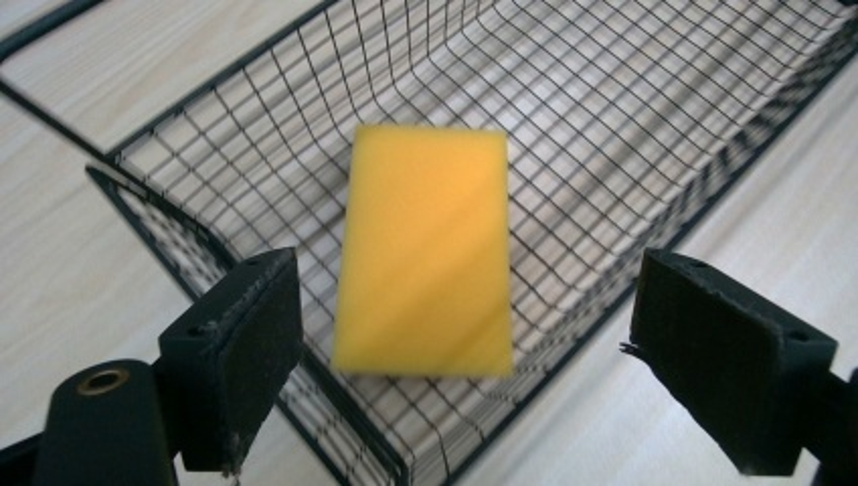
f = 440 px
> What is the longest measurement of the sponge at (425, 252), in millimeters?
about 106 mm
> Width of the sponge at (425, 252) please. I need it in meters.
about 0.068 m
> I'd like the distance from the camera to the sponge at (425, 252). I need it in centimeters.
about 17.8 cm
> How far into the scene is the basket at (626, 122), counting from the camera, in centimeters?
about 23.3 cm
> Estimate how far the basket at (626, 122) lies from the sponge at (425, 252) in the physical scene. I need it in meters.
about 0.137 m
